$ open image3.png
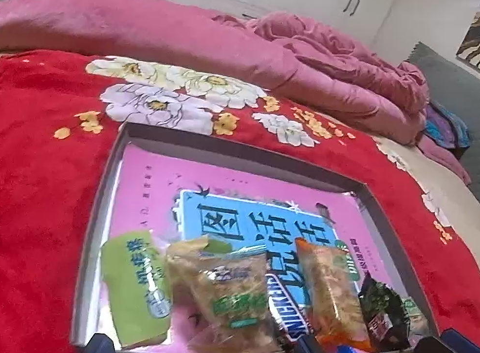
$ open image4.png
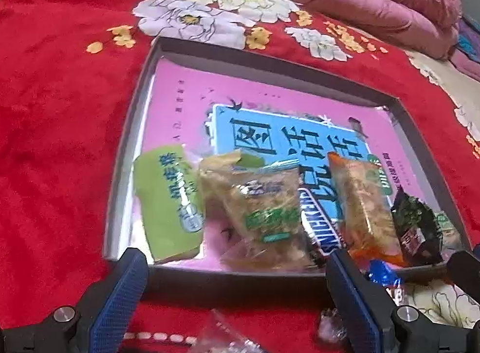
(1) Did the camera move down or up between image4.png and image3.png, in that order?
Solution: up
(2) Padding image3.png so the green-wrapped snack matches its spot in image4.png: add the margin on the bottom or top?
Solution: bottom
